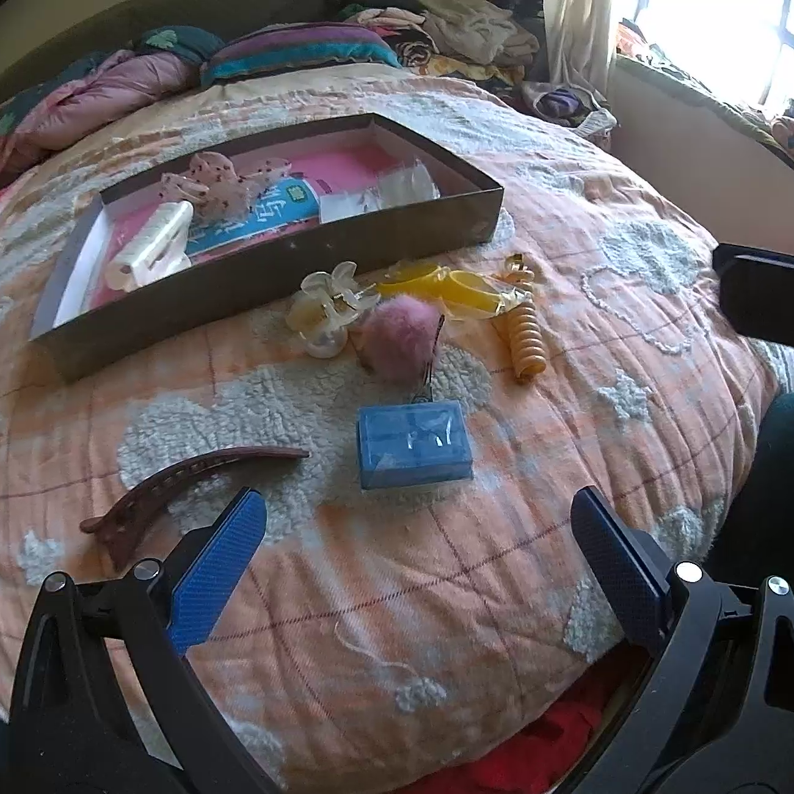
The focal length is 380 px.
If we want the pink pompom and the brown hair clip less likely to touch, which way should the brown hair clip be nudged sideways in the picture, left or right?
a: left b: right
a
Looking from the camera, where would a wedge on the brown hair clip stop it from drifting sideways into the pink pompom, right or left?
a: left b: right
b
